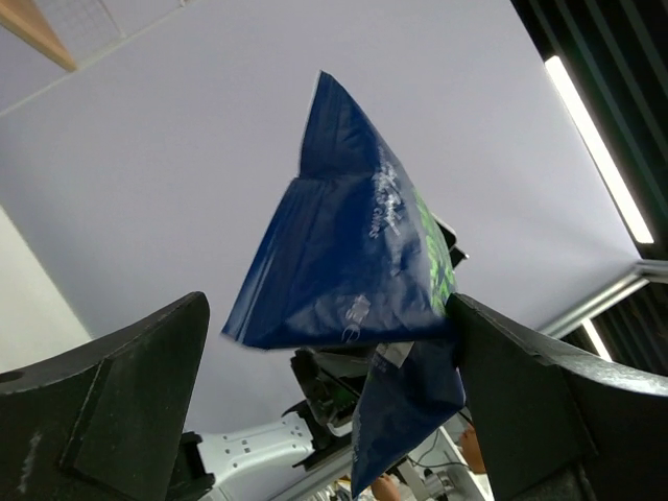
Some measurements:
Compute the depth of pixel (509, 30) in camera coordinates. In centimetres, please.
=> 75.9 cm, roughly.
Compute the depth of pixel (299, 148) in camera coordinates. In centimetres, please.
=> 74.4 cm, roughly.
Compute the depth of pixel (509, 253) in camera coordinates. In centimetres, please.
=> 78.6 cm, roughly.
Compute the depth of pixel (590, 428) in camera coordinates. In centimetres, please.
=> 7.1 cm, roughly.
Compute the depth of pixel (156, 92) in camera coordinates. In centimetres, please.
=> 72.1 cm, roughly.
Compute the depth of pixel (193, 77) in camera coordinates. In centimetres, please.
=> 72.5 cm, roughly.
